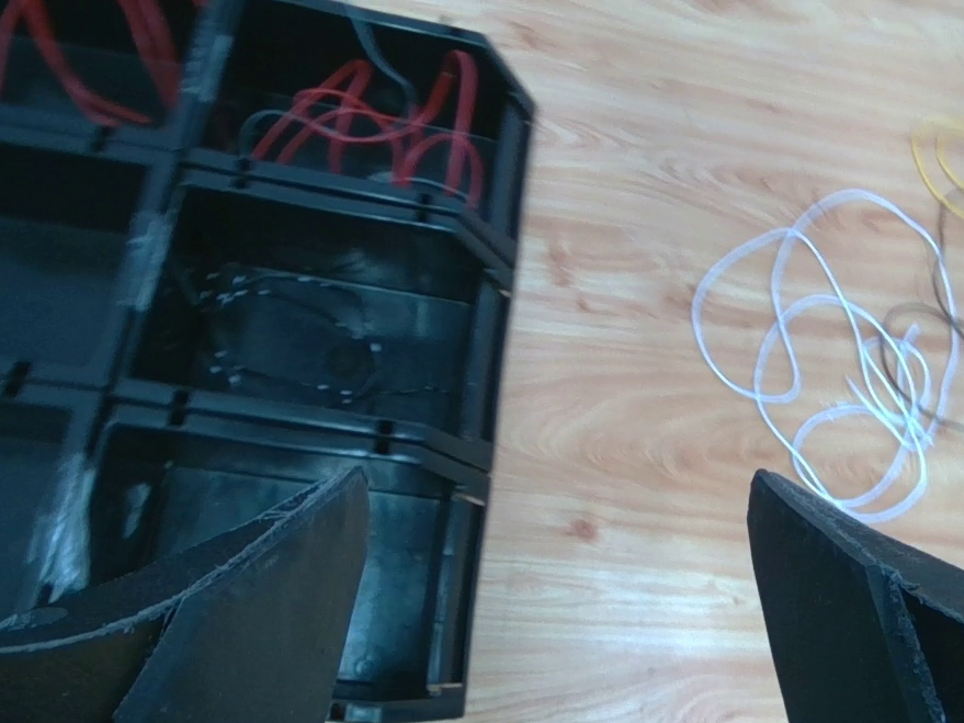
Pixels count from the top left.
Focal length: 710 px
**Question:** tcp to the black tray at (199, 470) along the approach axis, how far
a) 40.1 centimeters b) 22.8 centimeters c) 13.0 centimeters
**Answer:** c)

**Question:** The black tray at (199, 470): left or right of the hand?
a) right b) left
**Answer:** b)

